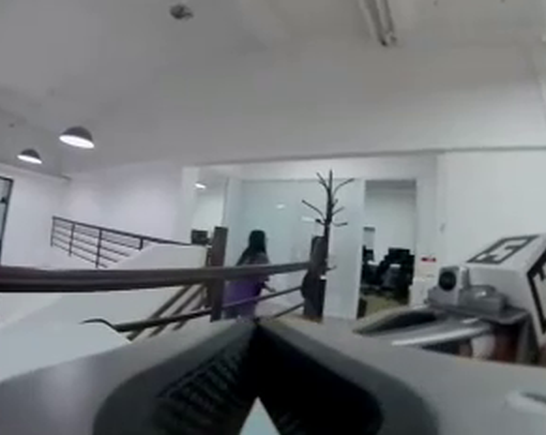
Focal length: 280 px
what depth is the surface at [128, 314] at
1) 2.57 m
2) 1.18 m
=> 1) 2.57 m
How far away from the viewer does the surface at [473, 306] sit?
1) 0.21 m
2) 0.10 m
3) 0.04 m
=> 1) 0.21 m
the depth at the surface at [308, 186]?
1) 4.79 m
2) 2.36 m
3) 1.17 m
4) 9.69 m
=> 1) 4.79 m
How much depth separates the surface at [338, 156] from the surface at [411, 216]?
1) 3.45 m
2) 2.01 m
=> 2) 2.01 m
